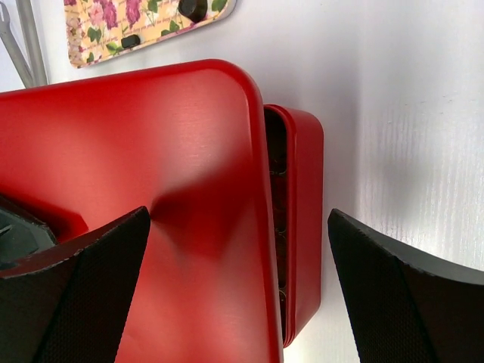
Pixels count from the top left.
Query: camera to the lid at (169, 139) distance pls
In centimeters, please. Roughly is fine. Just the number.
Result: 14
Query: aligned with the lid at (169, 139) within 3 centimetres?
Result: no
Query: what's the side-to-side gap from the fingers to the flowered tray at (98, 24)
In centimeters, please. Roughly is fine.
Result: left by 19
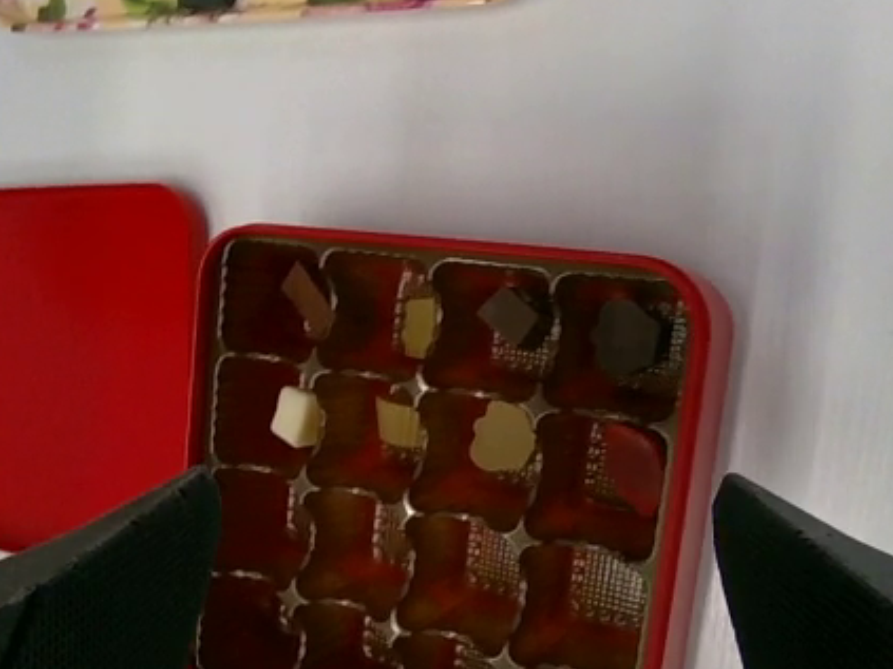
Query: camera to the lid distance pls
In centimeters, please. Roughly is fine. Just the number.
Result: 41
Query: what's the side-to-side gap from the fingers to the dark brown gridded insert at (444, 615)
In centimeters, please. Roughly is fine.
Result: left by 1
